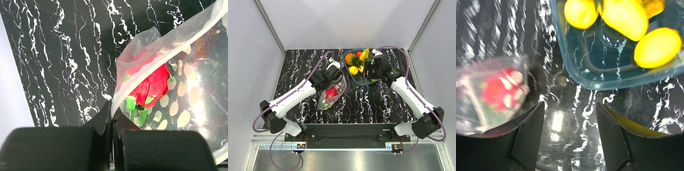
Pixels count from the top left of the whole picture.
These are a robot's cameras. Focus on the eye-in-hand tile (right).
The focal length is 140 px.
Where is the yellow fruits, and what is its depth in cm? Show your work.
Location: (655, 48)
Edges: (649, 32), (665, 64)
Span in pixels = sqrt((665 - 649)^2 + (64 - 32)^2) = 36 px
Physical span ≈ 6.8 cm
Depth = focal length * physical span / span in pixels = 140 * 6.8 / 36 = 26.4 cm
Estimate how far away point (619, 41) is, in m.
0.329
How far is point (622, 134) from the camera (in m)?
0.074
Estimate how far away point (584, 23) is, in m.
0.308
